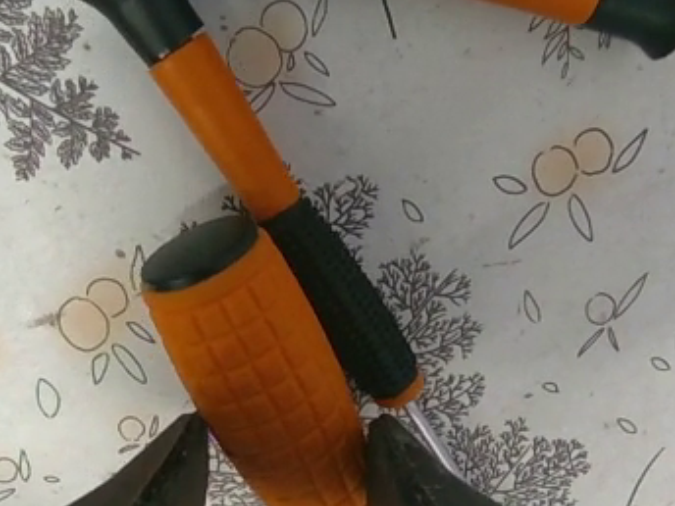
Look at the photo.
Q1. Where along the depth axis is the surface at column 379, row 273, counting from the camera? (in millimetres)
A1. 153 millimetres

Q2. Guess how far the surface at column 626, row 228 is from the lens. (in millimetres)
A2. 158 millimetres

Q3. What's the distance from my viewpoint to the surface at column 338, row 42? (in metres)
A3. 0.14 metres

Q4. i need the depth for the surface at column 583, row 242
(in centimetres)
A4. 16 centimetres

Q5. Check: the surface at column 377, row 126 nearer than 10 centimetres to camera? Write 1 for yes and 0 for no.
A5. 0

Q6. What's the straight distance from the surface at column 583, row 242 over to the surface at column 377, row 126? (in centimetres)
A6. 5 centimetres

